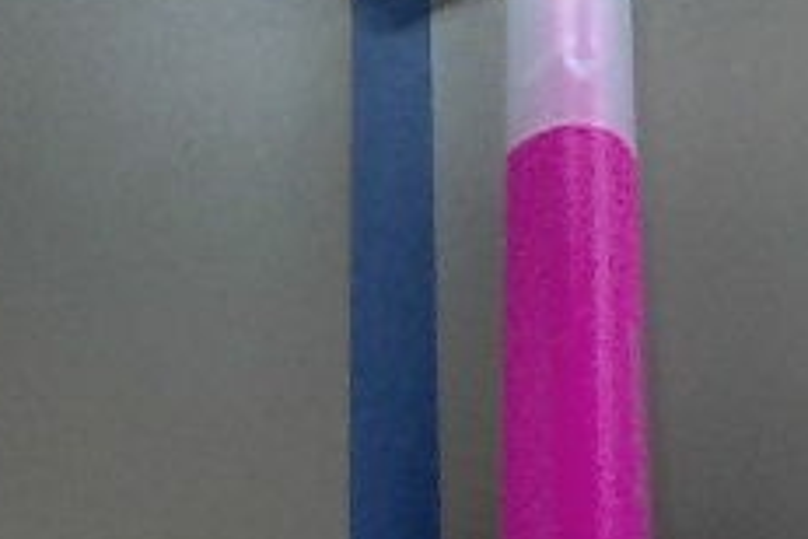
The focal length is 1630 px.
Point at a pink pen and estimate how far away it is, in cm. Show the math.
Position in the image: (578, 498)
Edges: (506, 467), (646, 462)
Apparent size = sqrt((646 - 506)**2 + (467 - 462)**2) = 140 px
Physical size ~ 1.5 cm
Distance from the camera = focal length * physical size / apparent size = 1630 * 1.5 / 140 = 17.5 cm
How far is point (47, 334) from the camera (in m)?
0.187
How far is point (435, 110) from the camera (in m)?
0.201
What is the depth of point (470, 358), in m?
0.186
